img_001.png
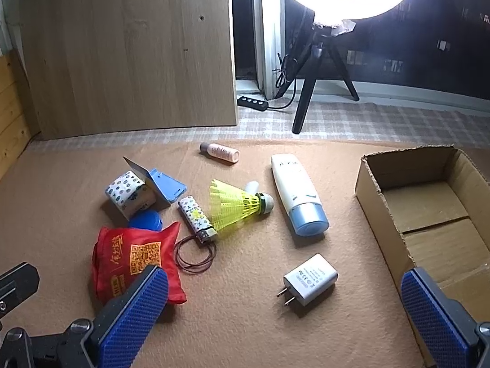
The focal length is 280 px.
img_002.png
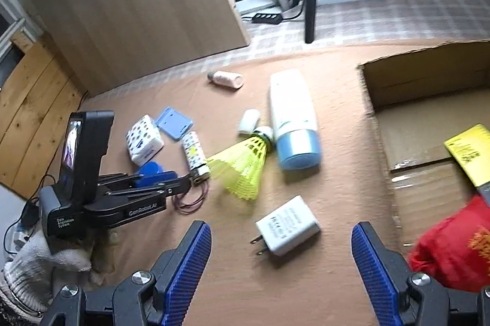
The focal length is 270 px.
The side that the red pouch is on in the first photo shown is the left.
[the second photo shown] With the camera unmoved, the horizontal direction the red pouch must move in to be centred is left.
